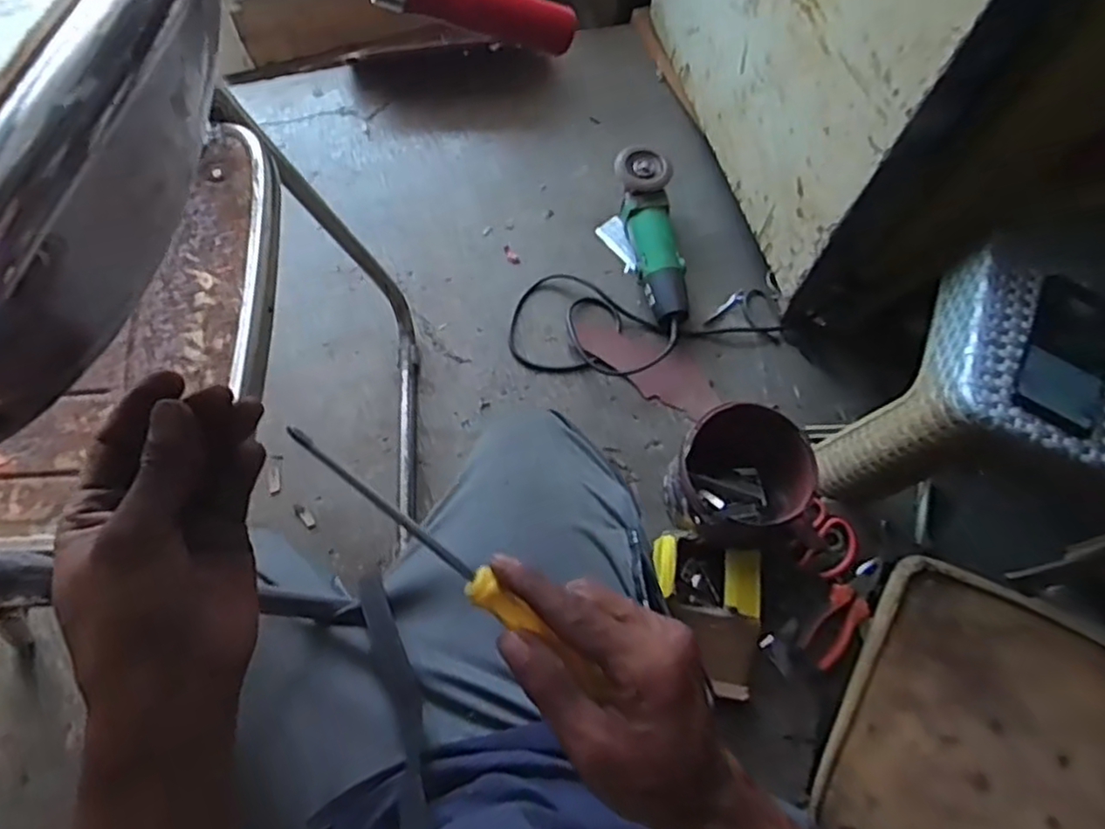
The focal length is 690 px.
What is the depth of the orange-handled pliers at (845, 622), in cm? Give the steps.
Opposite edges: (875, 558), (813, 670)
Physical size across the view ≈ 16.2 cm
Size in the image = √((875 - 813)² + (670 - 558)²) = 128 px
Distance = focal length × physical size / size in the image = 690 × 16.2 / 128 = 87.3 cm
